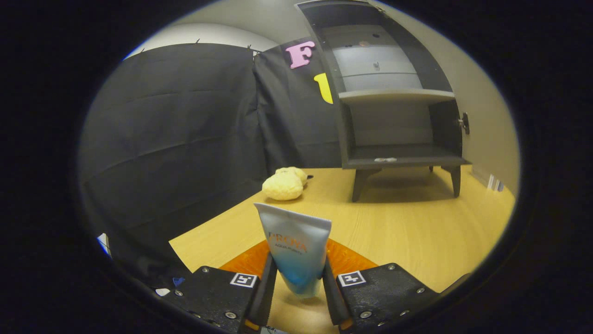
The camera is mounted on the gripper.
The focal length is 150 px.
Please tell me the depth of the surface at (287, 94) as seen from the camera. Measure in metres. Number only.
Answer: 0.871
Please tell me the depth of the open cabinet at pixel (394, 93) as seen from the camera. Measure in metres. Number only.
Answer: 0.250
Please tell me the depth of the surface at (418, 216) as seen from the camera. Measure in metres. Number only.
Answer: 0.268
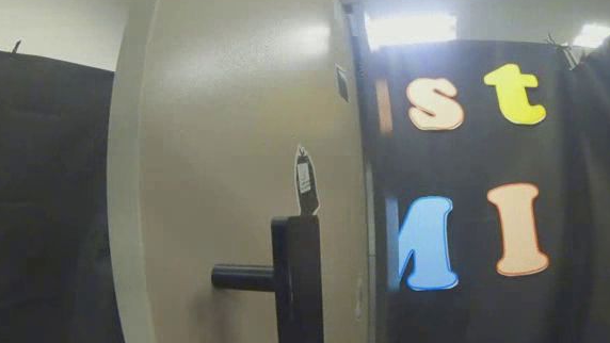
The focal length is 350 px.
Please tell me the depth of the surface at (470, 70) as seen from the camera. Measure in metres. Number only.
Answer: 1.014
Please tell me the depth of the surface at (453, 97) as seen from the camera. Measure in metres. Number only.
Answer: 1.006
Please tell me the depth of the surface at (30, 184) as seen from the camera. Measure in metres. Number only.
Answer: 0.899
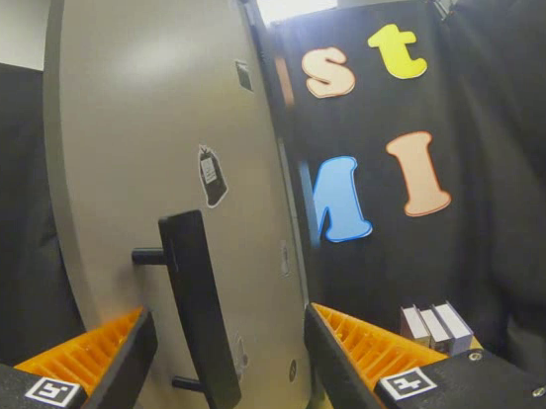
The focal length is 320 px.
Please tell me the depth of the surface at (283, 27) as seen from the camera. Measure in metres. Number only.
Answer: 1.067
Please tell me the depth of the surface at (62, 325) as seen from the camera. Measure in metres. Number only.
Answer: 0.987
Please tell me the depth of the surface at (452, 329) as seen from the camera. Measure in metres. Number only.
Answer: 0.416
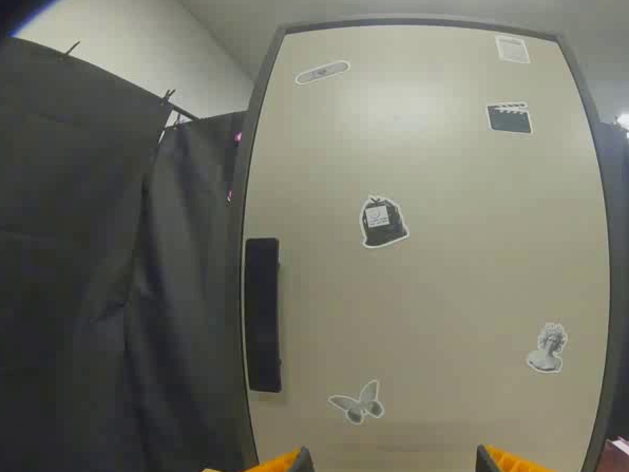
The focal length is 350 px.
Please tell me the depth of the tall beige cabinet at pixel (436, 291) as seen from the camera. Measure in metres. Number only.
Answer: 0.253
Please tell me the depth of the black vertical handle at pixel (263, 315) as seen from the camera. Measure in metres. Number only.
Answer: 0.268
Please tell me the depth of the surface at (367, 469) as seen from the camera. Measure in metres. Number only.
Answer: 0.236
